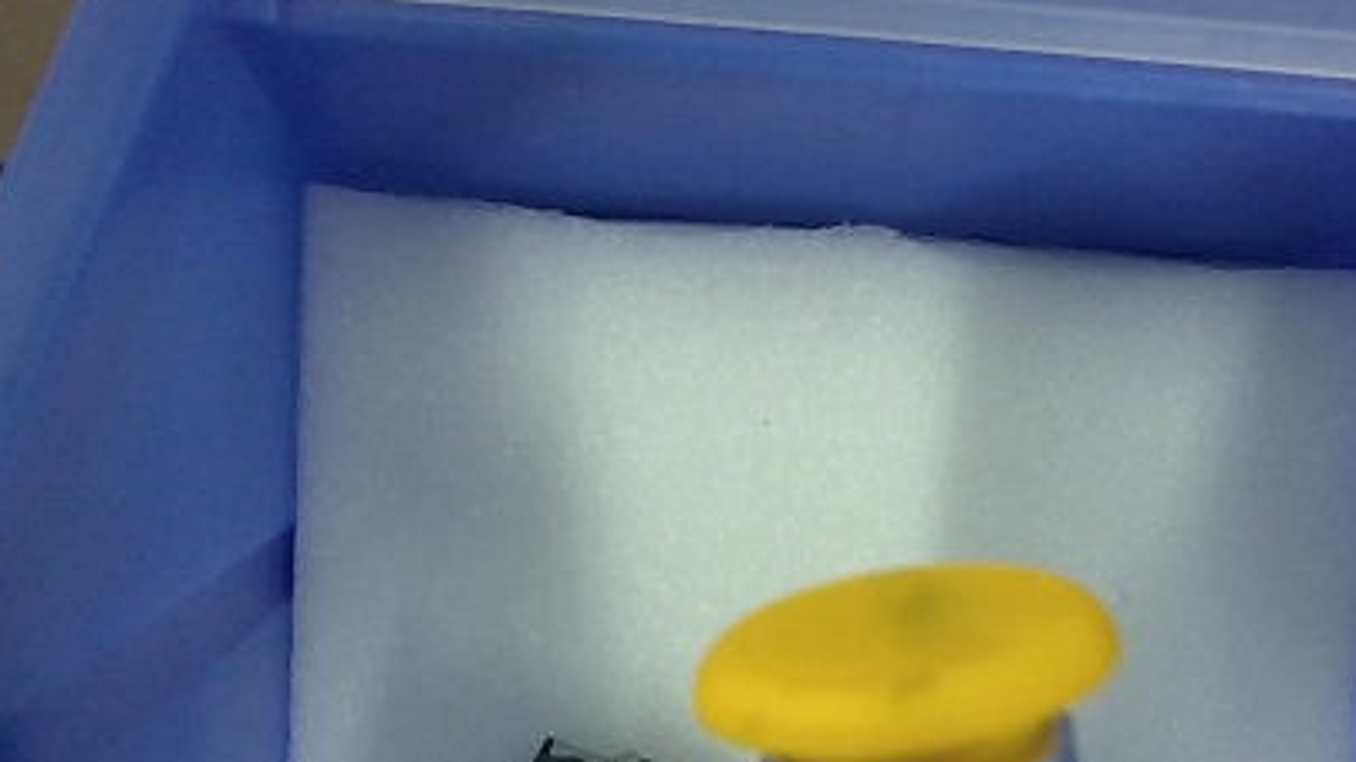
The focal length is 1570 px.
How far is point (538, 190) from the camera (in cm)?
23.4
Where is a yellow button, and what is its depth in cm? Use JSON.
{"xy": [868, 682], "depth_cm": 14.8}
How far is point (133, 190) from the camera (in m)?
0.172
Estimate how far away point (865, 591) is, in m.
0.165
